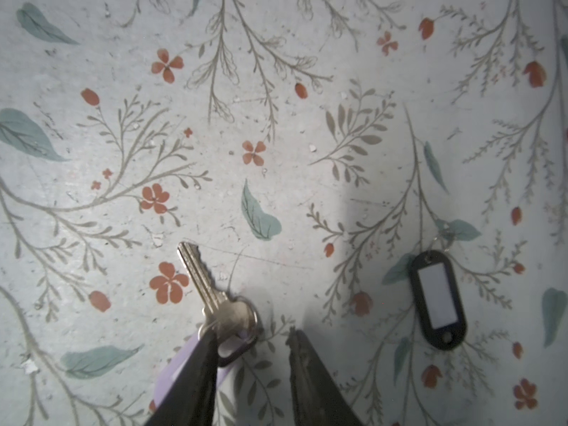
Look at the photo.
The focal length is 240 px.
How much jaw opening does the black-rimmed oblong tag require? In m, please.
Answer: 0.023 m
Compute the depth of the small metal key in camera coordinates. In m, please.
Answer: 0.107 m
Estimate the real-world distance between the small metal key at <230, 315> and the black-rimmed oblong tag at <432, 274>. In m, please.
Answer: 0.103 m
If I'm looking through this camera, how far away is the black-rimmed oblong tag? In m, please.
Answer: 0.122 m
